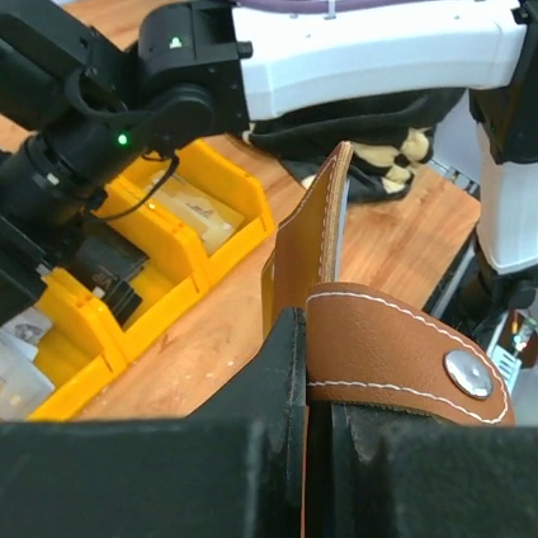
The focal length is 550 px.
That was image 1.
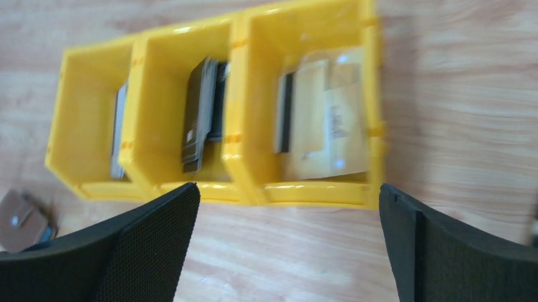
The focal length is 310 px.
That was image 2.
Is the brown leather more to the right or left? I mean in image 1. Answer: Right.
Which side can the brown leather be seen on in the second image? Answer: Left.
